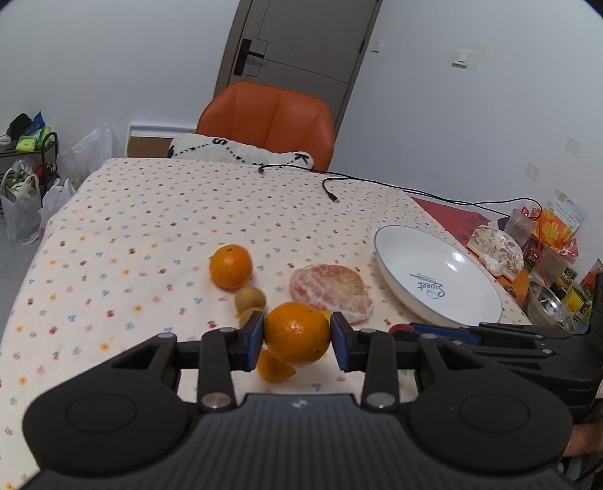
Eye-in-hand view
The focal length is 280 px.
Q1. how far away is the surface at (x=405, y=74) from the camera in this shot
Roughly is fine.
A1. around 4 feet

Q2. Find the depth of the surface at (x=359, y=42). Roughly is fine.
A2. around 5 feet

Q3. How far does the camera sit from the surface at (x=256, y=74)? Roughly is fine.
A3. around 5 feet

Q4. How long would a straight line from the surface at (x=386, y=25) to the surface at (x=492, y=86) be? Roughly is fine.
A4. around 3 feet

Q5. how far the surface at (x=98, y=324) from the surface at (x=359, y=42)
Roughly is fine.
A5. around 7 feet

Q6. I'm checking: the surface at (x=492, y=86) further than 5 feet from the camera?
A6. no

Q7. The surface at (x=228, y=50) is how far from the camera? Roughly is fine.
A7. around 4 feet

